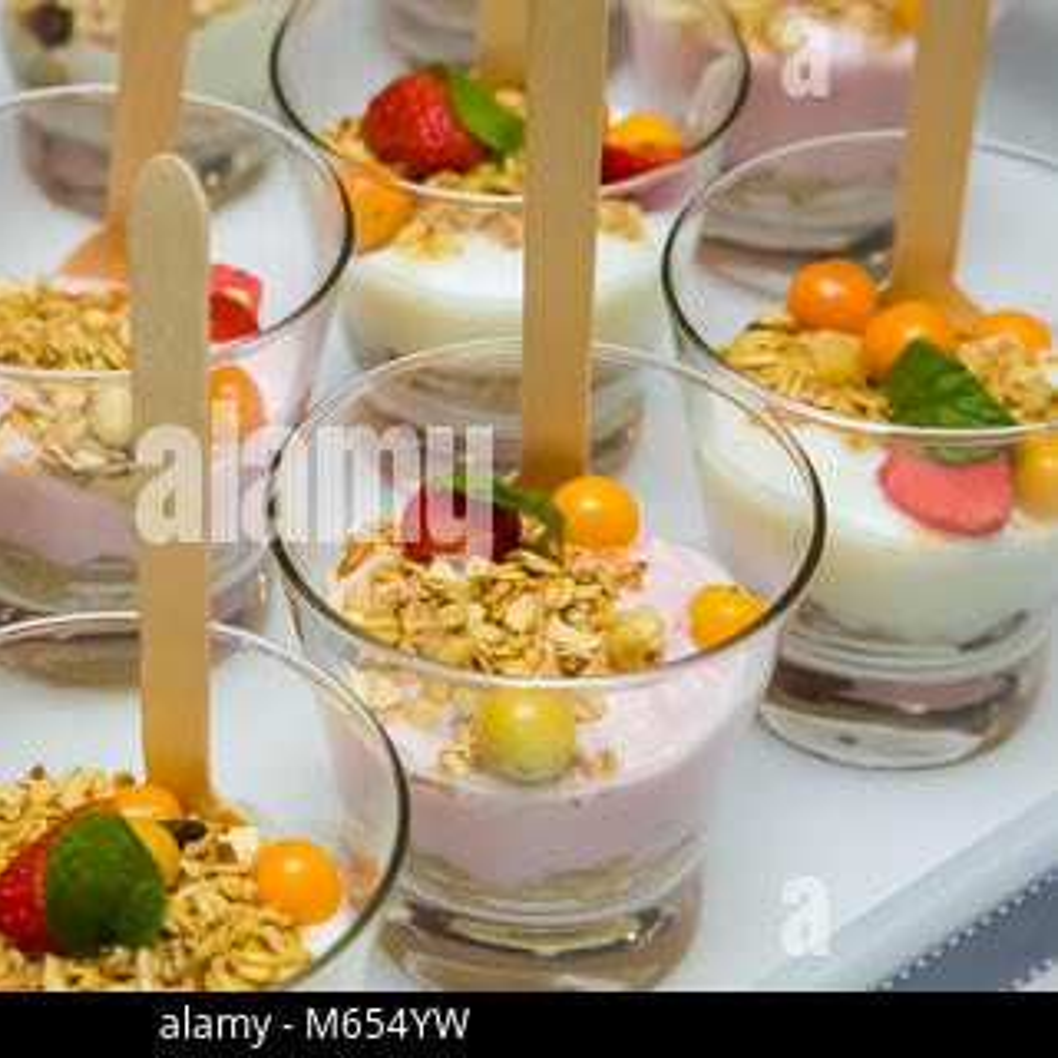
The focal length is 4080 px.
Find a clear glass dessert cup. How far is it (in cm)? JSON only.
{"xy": [659, 719], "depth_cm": 59.1}
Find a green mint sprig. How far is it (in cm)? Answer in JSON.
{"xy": [104, 887], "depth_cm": 55.3}
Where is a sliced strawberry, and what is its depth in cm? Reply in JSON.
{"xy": [31, 891], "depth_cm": 56.4}
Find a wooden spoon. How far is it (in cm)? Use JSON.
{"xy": [176, 408], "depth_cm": 55.1}
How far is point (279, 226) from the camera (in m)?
0.72
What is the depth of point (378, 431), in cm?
64.3
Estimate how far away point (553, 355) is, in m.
0.63
